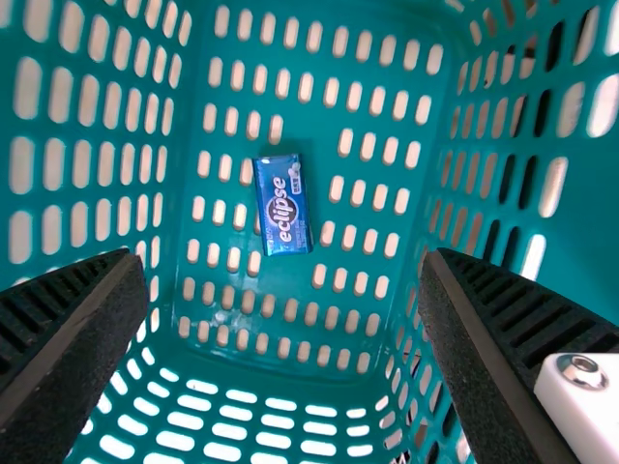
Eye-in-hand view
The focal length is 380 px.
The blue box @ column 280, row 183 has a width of 3.6 cm.
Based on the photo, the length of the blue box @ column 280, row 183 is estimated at 7.4 cm.
